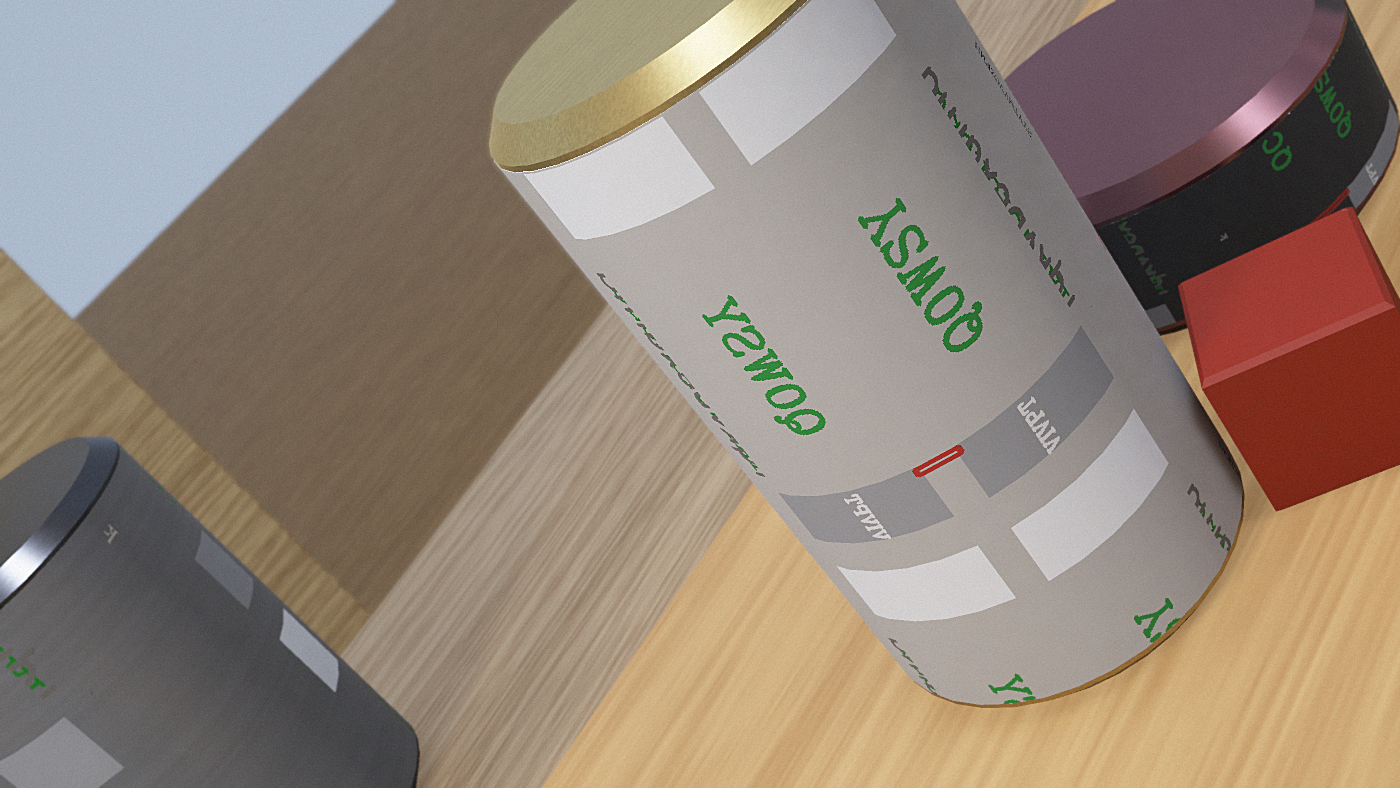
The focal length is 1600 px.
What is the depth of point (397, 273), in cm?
299.8
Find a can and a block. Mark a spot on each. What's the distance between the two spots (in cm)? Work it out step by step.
Can: at (885, 322), depth ≈ 21.2 cm
Block: at (1302, 357), depth ≈ 23.6 cm
Offset in the image plane ≈ 6.5 cm
Depth offset = 23.6 - 21.2 = 2.4 cm
Distance = sqrt(offset in the image plane^2 + depth offset^2) = sqrt(6.5^2 + 2.4^2) = 6.9 cm
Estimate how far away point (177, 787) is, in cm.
33.5
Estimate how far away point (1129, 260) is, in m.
0.293
